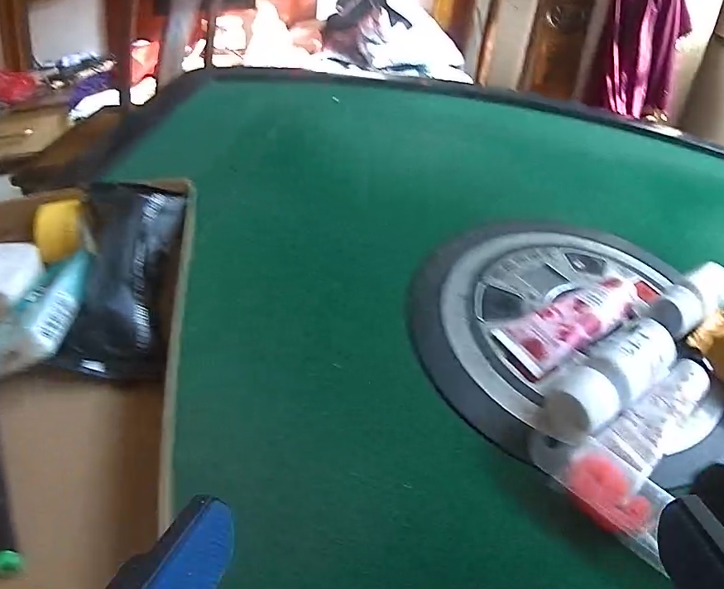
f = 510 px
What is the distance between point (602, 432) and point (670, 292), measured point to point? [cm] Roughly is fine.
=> ~11 cm
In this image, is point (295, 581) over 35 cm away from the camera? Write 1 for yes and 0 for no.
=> 0
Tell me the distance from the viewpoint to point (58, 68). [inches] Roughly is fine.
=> Somewhere near 80 in.
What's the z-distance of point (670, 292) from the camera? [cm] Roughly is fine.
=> About 27 cm.
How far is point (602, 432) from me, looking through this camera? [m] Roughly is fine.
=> The camera is 0.22 m from point (602, 432).
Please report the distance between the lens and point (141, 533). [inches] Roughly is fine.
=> Its depth is about 7 in.
